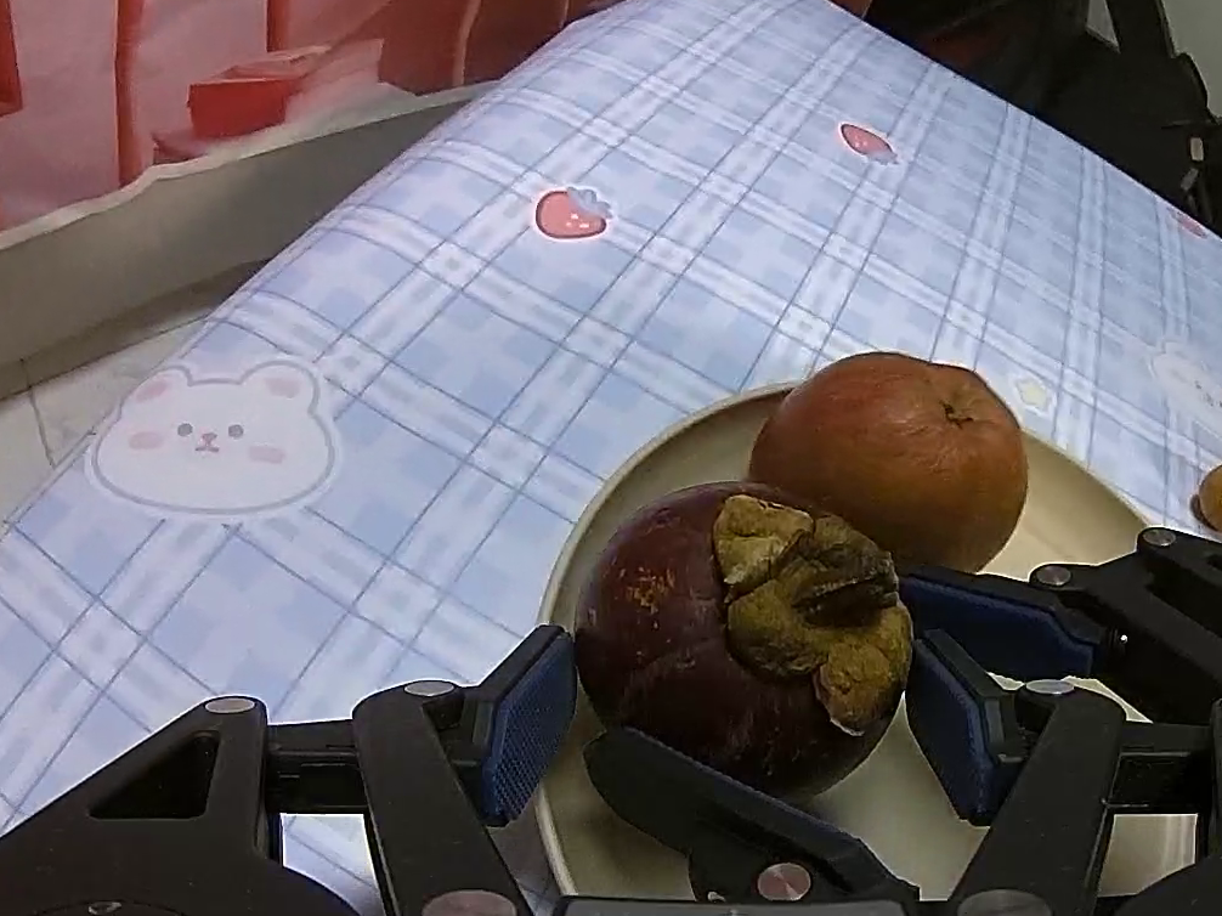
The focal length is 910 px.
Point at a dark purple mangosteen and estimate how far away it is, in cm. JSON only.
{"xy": [740, 642], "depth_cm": 12.9}
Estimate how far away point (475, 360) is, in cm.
24.1
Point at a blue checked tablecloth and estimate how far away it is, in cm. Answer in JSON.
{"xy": [510, 337], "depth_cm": 25.0}
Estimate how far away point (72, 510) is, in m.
0.172
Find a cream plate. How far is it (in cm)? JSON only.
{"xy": [1074, 514], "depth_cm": 24.8}
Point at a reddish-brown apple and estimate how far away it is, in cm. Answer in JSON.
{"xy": [893, 461], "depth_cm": 18.8}
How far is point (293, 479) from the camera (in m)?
0.199
